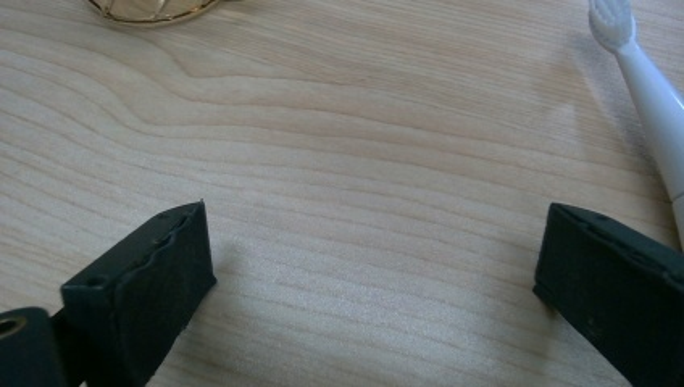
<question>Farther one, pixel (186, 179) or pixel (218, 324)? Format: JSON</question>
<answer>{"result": "pixel (186, 179)"}</answer>
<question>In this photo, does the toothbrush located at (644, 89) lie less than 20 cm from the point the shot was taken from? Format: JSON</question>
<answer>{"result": true}</answer>
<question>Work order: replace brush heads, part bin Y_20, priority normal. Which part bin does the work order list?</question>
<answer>The work order lists part bin Y_20.</answer>
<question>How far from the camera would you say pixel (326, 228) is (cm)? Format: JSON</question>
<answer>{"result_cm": 10.5}</answer>
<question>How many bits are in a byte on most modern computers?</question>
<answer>Eight bits</answer>
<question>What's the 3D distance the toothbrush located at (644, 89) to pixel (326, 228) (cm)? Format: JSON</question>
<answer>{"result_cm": 10.9}</answer>
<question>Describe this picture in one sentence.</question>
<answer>Two dark gripper jaws are spread over a light wood-grain surface, with part of a white toothbrush at the right and part of a gold-rimmed object at the top left.</answer>
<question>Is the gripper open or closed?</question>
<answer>Open</answer>
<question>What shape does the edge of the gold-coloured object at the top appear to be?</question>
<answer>Curved, like part of a circle</answer>
